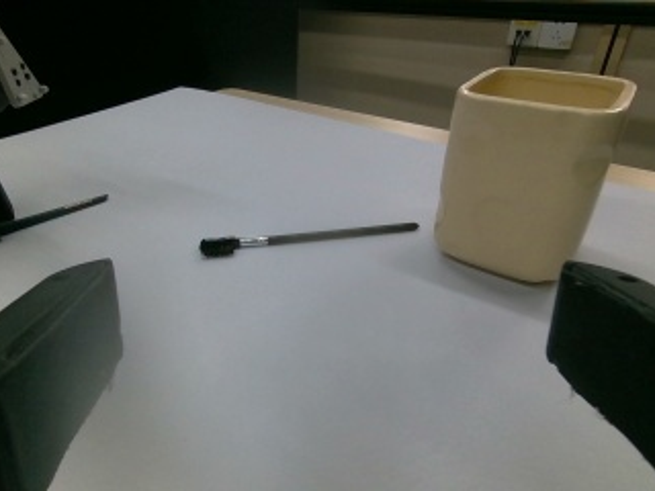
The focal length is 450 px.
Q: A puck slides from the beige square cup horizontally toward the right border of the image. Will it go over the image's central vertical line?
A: No
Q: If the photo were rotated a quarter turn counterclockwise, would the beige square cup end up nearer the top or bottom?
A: Top
